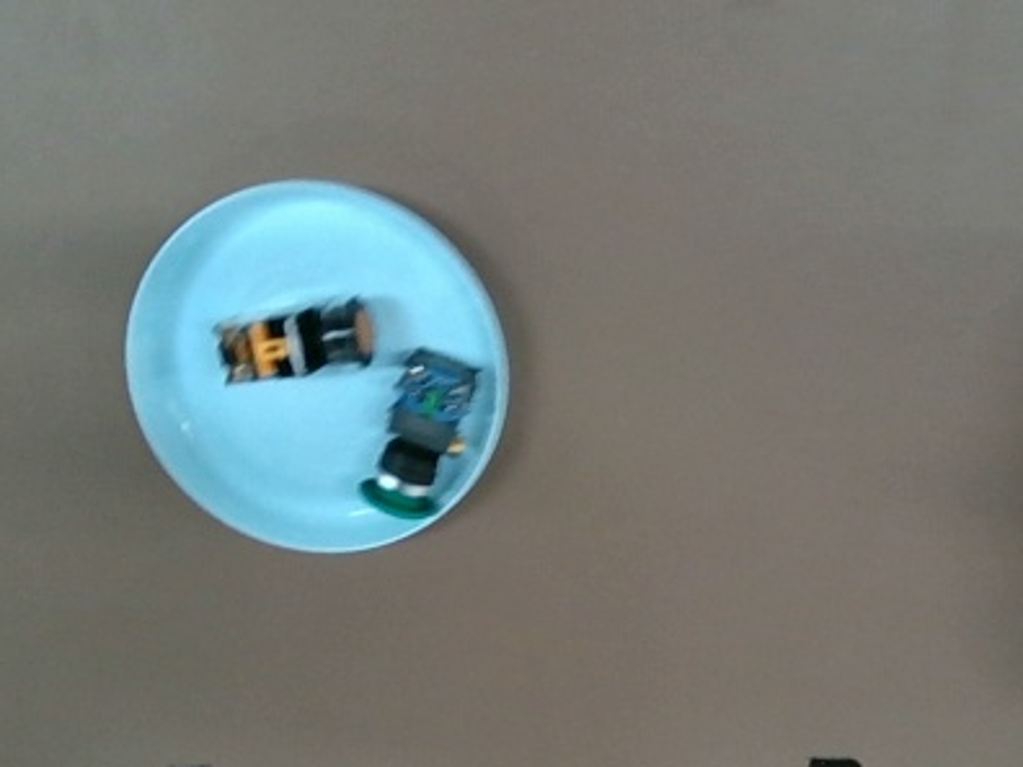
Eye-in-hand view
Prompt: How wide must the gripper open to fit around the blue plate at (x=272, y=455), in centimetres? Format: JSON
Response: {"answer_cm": 18.3}

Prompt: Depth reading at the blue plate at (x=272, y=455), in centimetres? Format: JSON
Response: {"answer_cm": 51.2}

